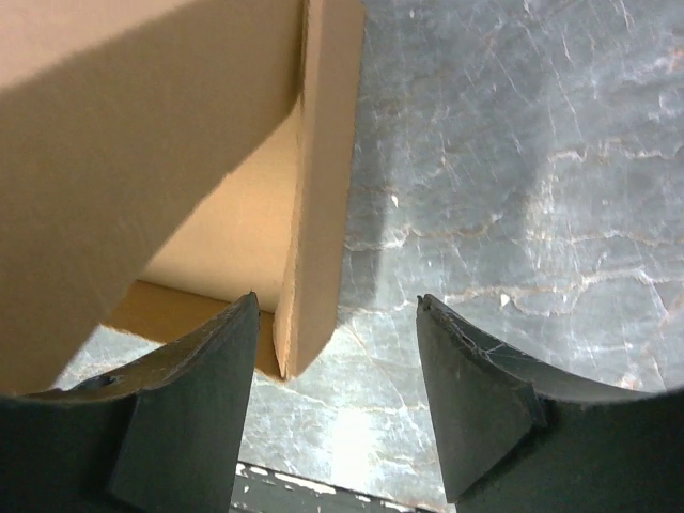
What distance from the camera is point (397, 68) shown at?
21.3cm

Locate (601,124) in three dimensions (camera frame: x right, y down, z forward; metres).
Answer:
(0.119, -0.061, 0.189)

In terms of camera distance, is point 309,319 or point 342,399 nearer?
point 309,319

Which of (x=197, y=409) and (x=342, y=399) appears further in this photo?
(x=342, y=399)

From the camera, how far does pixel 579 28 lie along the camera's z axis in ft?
0.600

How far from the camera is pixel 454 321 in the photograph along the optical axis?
0.375 feet

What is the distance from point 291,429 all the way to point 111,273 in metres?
0.212

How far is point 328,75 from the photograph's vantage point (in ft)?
0.586

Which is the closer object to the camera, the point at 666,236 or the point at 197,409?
the point at 197,409

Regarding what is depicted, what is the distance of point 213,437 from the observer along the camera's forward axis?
9.5cm

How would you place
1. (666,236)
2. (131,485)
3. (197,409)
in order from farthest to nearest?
(666,236), (197,409), (131,485)

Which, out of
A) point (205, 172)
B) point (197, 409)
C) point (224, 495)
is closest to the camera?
point (197, 409)

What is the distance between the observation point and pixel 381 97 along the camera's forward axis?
8.63 inches

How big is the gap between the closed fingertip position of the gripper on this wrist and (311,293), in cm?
5.8

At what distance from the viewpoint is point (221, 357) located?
0.101m

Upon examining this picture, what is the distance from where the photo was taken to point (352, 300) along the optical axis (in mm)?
254

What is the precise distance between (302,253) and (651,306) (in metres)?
0.170

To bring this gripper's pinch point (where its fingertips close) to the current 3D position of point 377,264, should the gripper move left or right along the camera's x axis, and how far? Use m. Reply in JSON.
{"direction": "right", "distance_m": 0.023}

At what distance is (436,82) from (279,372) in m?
0.167

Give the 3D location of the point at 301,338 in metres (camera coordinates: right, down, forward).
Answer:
(-0.019, 0.039, 0.203)

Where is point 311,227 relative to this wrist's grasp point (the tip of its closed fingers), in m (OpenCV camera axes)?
(-0.012, -0.031, 0.042)

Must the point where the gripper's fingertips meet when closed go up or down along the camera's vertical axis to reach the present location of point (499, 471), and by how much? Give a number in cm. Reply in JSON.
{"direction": "down", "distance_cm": 2.1}

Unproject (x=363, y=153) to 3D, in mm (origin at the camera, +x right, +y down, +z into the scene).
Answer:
(12, -58, 230)

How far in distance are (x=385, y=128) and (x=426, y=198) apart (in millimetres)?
43

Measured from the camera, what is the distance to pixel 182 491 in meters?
0.079

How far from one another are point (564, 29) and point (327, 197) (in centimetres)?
13.1

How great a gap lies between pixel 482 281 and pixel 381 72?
4.84 inches
